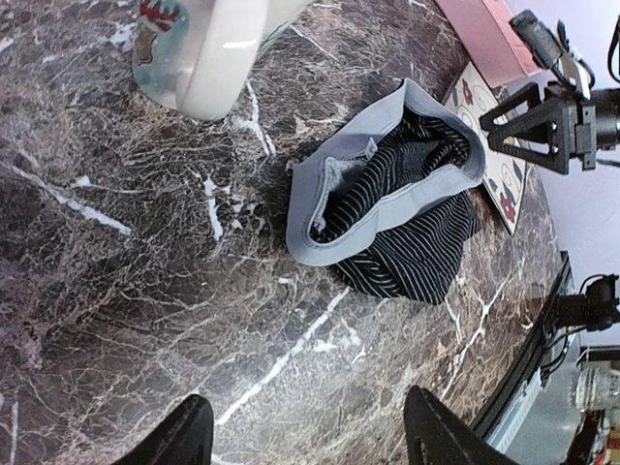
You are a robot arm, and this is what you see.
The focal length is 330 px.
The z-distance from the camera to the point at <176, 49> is 137mm.
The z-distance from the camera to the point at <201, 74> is 93mm.
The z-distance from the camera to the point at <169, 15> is 119mm.
